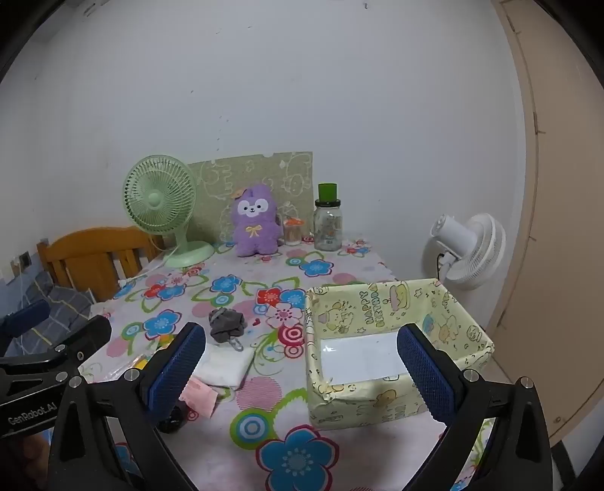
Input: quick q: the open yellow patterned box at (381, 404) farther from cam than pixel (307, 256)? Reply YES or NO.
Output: NO.
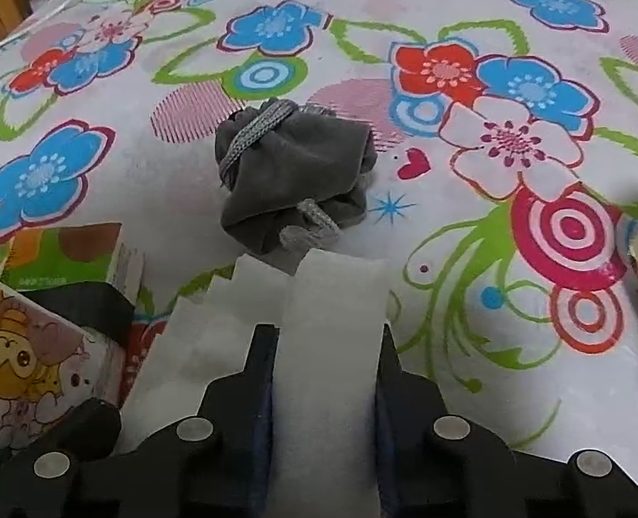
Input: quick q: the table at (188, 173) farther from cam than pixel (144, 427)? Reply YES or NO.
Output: YES.
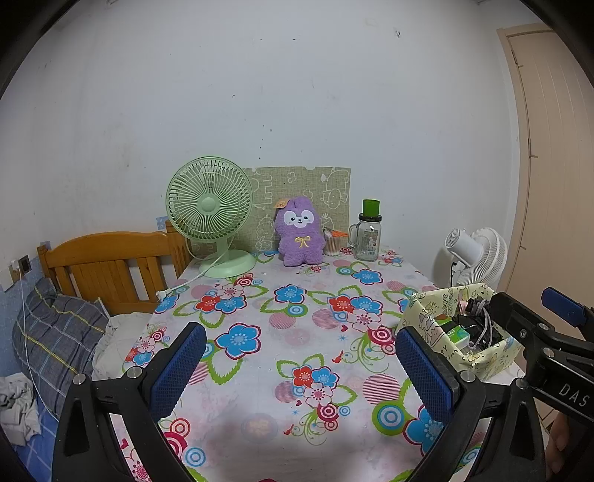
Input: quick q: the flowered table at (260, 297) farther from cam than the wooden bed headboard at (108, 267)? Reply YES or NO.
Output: NO.
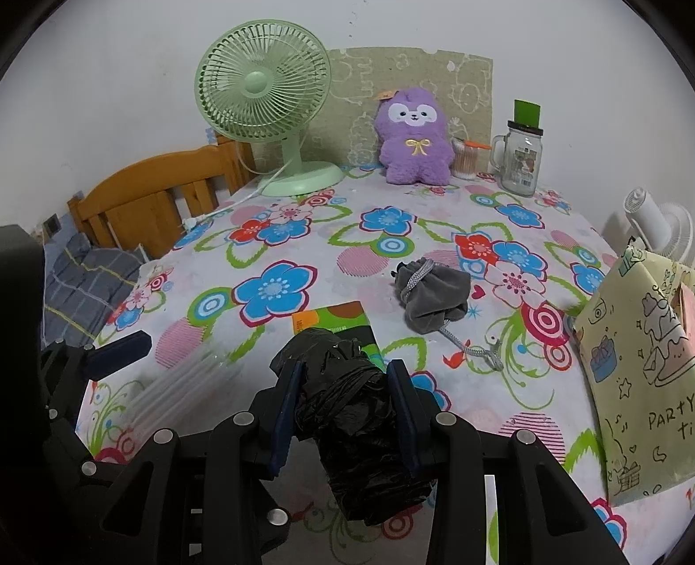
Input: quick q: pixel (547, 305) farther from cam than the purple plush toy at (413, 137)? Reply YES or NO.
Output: NO.
